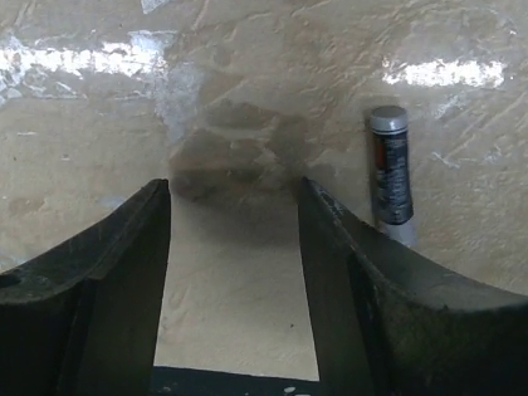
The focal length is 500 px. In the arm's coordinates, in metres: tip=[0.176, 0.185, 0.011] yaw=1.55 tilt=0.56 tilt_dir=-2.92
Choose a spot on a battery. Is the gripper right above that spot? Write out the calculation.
Battery: pixel (389, 118)
Going straight down, the gripper lands at: (236, 185)
Offset right in the picture: about 0.043 m
Offset up in the picture: about 0.025 m
Picture right, in the arm's axes = (cos(yaw), sin(yaw)) = (cos(1.55), sin(1.55)) = (0.021, 1.000)
Picture up, in the arm's axes = (-sin(yaw), cos(yaw)) = (-1.000, 0.021)
Move = offset right * picture right + offset up * picture up = 0.043 * (0.021, 1.000) + 0.025 * (-1.000, 0.021) = (-0.024, 0.044) m
New position = tip + move = (0.176, 0.185) + (-0.024, 0.044) = (0.152, 0.229) m
Distance to move = sqrt((-0.024)^2 + 0.044^2) = 0.050 m
Lined up (within 0.02 m)? 0.050 >= 0.02, so no
